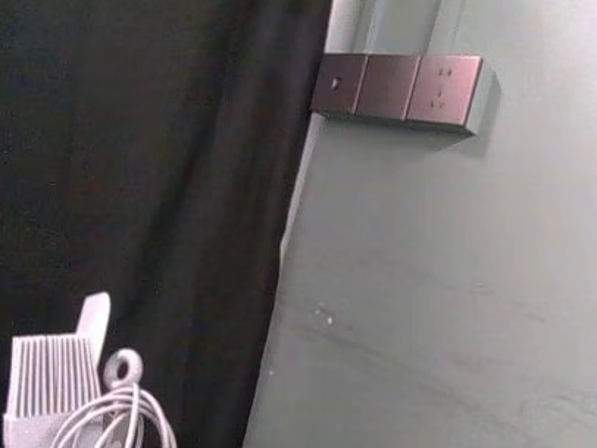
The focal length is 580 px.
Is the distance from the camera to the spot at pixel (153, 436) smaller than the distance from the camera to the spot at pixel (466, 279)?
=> nope
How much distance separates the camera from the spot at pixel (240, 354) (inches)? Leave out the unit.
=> 34.5
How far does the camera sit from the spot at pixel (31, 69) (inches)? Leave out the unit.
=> 28.6
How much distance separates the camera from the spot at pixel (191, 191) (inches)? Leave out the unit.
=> 33.3
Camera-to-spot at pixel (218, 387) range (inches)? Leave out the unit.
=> 34.6
